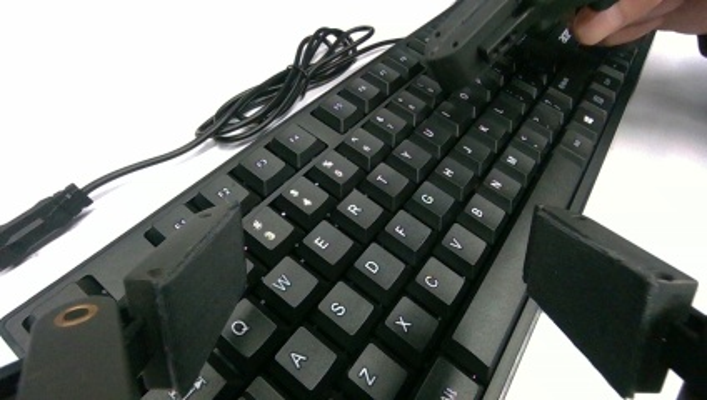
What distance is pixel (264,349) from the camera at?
Somewhere near 0.11 m.

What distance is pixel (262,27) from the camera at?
Somewhere near 0.24 m.

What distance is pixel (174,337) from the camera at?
Somewhere near 0.06 m.

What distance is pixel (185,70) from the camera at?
Somewhere near 0.20 m.

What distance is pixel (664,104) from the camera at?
Somewhere near 0.24 m.

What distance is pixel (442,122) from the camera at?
Somewhere near 0.17 m.

